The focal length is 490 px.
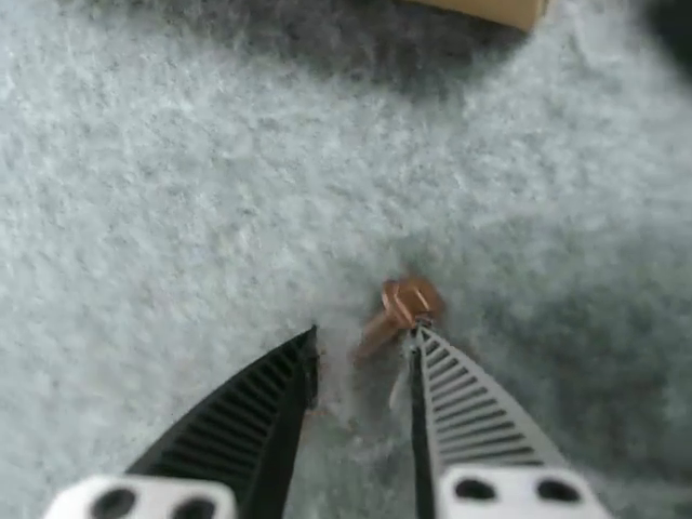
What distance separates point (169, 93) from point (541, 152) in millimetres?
115

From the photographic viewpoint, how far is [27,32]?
0.175m

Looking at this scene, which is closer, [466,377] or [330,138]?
[466,377]

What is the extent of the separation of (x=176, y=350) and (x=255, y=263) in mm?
50

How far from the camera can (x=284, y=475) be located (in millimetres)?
99

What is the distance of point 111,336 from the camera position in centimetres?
18.8

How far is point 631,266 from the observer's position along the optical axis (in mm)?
120

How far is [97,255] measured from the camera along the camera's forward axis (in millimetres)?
183

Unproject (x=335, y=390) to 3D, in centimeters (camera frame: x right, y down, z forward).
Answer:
(-0.4, 4.2, 15.6)

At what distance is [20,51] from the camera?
0.584 feet

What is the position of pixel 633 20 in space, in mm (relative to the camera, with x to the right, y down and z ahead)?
(64, -54, 109)

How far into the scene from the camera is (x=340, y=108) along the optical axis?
138mm

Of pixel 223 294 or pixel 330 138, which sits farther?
pixel 223 294

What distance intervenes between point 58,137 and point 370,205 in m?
0.122

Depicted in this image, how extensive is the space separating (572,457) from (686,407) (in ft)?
0.103

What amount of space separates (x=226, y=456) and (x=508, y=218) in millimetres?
88

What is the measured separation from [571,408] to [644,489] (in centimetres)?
2.8

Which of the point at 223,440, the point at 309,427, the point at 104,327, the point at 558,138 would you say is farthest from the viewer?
the point at 104,327

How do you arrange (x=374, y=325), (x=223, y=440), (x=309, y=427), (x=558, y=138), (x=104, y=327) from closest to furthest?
(x=223, y=440)
(x=558, y=138)
(x=374, y=325)
(x=309, y=427)
(x=104, y=327)

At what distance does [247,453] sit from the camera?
3.36 inches

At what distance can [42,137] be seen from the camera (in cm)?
18.2

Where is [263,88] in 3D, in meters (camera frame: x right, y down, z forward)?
(-0.025, -0.050, 0.145)
